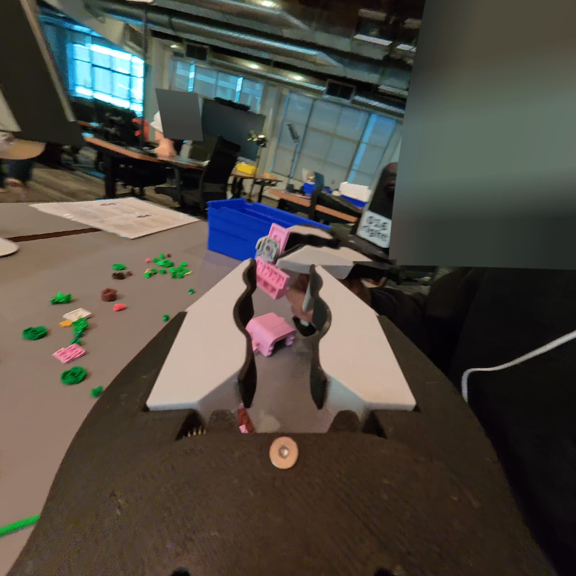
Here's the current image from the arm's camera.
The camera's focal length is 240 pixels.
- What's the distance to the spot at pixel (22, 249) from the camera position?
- 14in
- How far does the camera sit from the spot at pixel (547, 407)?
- 7in
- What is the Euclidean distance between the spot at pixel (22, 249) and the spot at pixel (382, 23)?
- 197in
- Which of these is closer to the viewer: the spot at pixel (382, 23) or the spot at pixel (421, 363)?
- the spot at pixel (421, 363)
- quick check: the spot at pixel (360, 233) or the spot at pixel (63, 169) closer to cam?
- the spot at pixel (360, 233)
